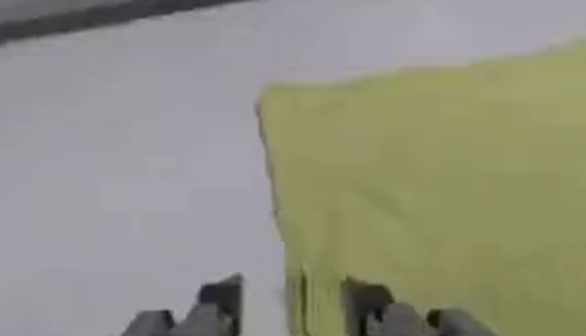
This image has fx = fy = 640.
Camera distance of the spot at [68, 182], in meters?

0.417 m.

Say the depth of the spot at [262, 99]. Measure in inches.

It's 18.9 in away.

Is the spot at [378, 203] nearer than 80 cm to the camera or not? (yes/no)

Yes

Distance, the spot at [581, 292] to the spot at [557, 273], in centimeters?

My estimate is 1.4 cm.

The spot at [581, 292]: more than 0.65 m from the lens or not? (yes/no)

No

